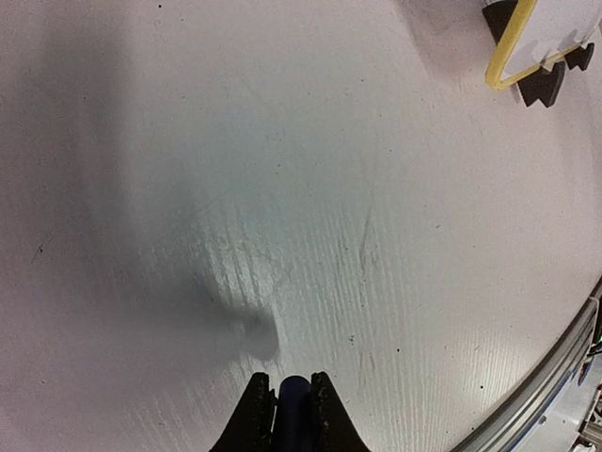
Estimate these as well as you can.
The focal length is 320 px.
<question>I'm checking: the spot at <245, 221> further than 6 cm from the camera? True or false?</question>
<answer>true</answer>
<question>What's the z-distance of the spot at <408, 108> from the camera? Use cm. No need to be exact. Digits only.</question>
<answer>13</answer>
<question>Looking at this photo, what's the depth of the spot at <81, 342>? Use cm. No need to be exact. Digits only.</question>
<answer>9</answer>
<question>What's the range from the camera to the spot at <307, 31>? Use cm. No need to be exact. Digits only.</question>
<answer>11</answer>
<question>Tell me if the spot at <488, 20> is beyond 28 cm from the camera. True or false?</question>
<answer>false</answer>
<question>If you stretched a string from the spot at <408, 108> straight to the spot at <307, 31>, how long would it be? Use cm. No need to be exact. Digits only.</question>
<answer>6</answer>
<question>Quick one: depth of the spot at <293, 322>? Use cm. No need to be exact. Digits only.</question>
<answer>11</answer>
